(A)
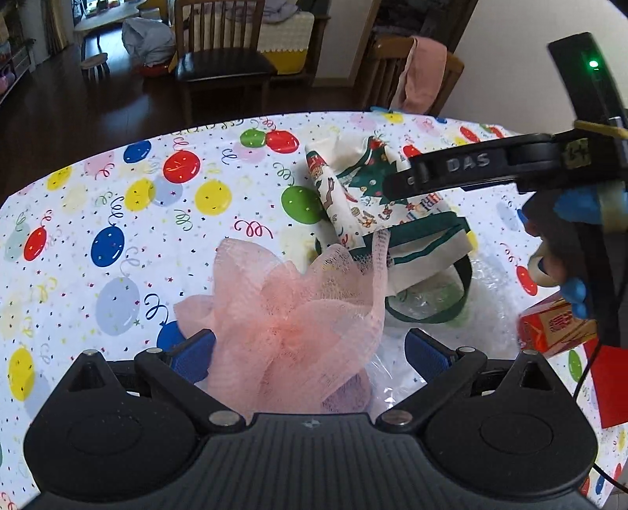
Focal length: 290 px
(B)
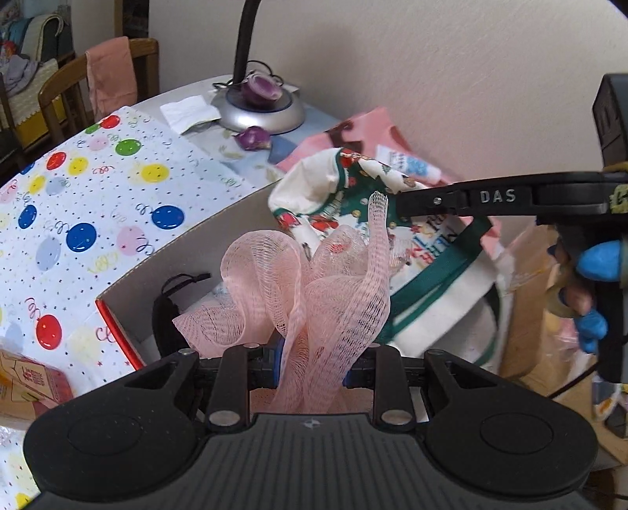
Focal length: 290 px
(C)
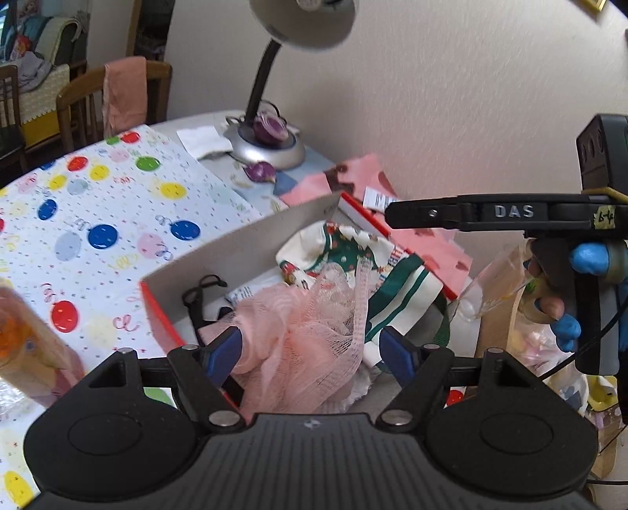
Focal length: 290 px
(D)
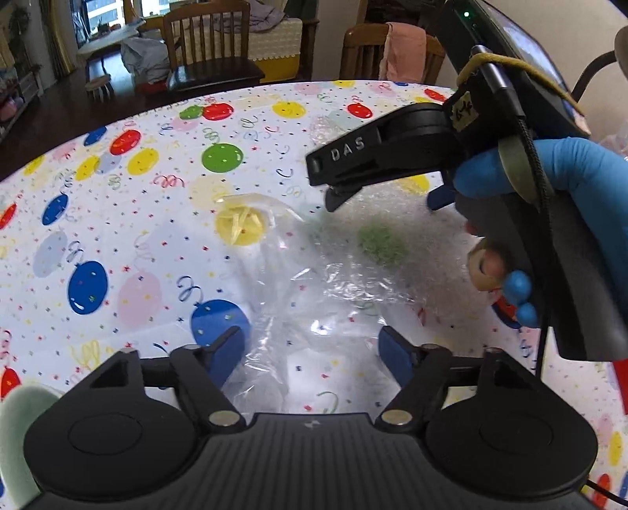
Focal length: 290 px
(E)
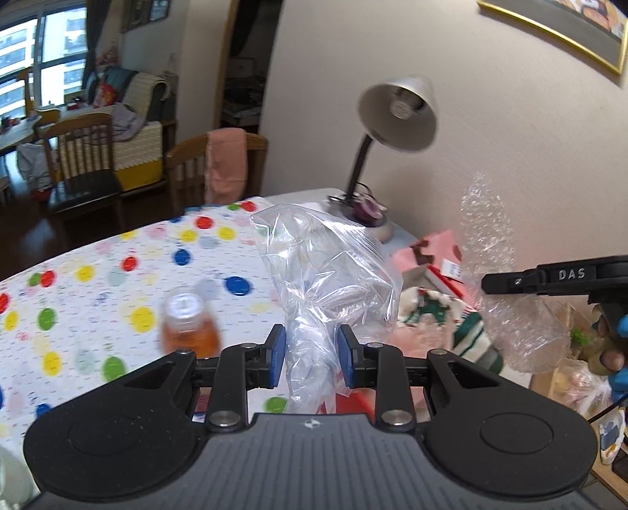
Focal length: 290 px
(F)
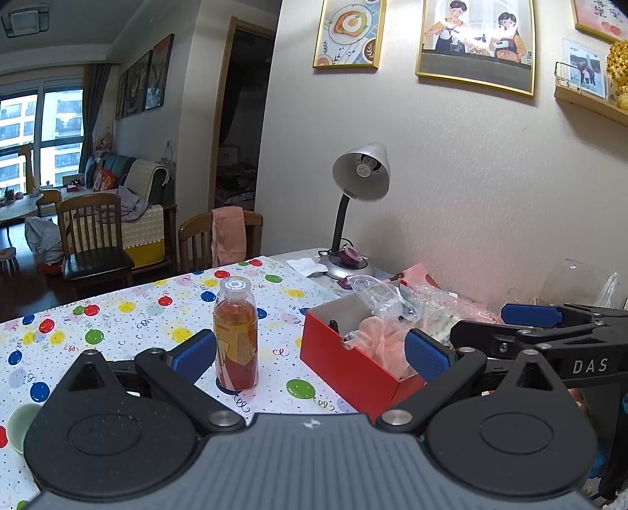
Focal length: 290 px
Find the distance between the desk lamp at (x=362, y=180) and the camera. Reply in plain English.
Estimated at 0.664 m.
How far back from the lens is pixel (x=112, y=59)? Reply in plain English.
Pixel (x=112, y=59) sits about 2.559 m away.
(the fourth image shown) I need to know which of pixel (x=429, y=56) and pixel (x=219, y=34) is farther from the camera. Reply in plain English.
I'd go with pixel (x=219, y=34).
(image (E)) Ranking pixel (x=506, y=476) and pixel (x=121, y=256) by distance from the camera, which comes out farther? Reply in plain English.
Pixel (x=121, y=256) sits farther back.
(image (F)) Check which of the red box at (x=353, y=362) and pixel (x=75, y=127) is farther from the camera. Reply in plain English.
It would be pixel (x=75, y=127).
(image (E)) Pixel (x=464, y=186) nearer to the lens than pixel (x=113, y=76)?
yes
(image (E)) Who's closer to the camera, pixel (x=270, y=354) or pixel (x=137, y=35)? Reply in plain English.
pixel (x=270, y=354)
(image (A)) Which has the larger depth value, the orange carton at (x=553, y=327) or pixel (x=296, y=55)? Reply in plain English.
Pixel (x=296, y=55).
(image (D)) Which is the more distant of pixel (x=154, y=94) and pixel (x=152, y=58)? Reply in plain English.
Pixel (x=154, y=94) is more distant.
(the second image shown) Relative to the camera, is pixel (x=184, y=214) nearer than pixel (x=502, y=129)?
yes
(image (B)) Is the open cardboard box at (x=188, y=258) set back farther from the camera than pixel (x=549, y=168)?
no
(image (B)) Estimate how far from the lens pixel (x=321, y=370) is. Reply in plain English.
I'd say 0.102 m.
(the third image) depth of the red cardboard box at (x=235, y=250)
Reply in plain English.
I'd estimate 0.286 m.
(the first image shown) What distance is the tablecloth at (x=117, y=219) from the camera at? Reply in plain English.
Looks like 0.236 m.
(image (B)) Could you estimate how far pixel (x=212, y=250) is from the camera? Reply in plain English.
I'd estimate 0.237 m.
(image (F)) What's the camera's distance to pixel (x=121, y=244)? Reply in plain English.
Roughly 1.561 m.
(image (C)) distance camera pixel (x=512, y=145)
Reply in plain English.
0.434 m.
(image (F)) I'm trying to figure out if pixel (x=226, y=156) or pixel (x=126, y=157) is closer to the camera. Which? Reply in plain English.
Pretty sure it's pixel (x=126, y=157).
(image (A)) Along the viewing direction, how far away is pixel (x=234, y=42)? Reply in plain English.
1.127 m, roughly.
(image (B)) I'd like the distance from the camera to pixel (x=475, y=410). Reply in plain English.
Looks like 0.054 m.
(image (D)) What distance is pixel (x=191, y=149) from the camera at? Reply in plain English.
Maybe 0.272 m.
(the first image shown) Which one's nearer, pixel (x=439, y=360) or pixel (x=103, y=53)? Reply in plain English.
The nearer one is pixel (x=439, y=360).
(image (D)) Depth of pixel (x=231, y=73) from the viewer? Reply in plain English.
1.069 m.
